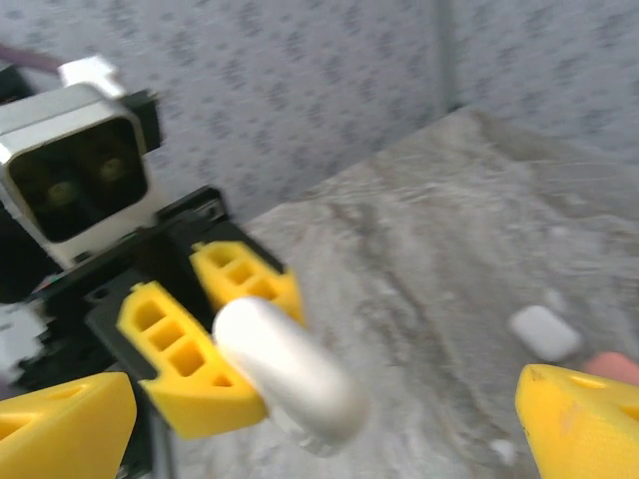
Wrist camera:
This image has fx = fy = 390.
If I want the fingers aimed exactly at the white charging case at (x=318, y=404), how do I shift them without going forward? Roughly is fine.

left: 0.00 m, down: 0.02 m

